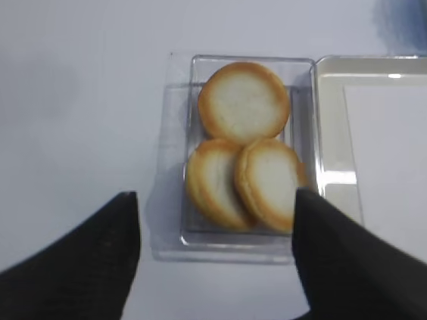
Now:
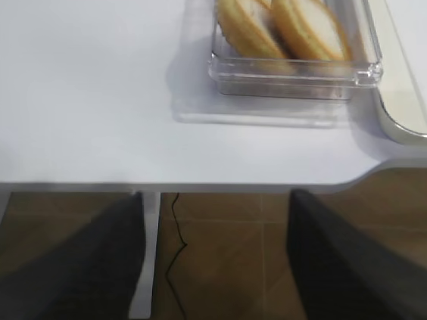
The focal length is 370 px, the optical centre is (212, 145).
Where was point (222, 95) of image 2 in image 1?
[194, 230]
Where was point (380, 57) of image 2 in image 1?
hidden
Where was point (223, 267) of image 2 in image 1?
hidden
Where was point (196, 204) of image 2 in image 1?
hidden
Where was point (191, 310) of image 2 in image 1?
hidden
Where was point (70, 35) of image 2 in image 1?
[56, 162]
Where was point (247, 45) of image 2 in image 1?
[212, 220]
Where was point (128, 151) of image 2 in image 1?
hidden
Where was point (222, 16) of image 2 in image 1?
[190, 193]
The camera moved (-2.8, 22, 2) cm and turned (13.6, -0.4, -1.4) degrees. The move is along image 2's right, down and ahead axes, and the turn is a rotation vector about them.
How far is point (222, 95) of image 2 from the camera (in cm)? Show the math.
Same point in image 1: (194, 230)
Lens distortion: small
With the camera's turn undone = (194, 230) rotated by (-13.6, 0.4, 1.4) degrees = (192, 329)
Disparity in y = 329 - 95 = 234 px
Pixels from centre = 329 - 145 = 184 px
Depth = (focal length * move down - pixels from centre * move ahead) / disparity = (370 * 22 - 184 * 2) / 234 = (8140 - 368) / 234 = 7772 / 234 = 33.2 cm
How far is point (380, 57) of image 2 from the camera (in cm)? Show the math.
Same point in image 1: hidden, so can't triangulate
Estimated depth ~ 29.5 cm
